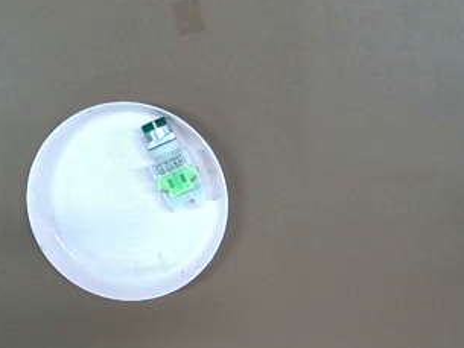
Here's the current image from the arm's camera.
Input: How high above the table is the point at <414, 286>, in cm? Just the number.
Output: 0.0
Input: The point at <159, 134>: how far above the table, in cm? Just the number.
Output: 2.8
